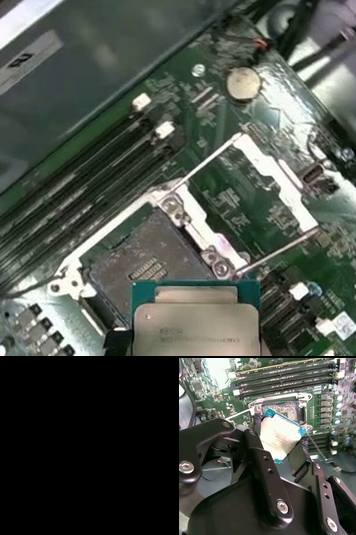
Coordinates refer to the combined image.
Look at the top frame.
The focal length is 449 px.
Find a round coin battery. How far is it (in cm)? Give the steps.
Location: (239, 82)
Endpoints: (244, 66), (244, 103)
Apparent size = 103 - 66 = 37 px
Physical size ~ 2.1 cm
Distance from the camera = focal length * physical size / apparent size = 449 * 2.1 / 37 = 25.5 cm
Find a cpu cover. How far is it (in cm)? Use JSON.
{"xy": [276, 179], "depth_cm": 26.3}
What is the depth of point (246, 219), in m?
0.26
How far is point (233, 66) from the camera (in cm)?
26.2
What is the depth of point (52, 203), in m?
0.26
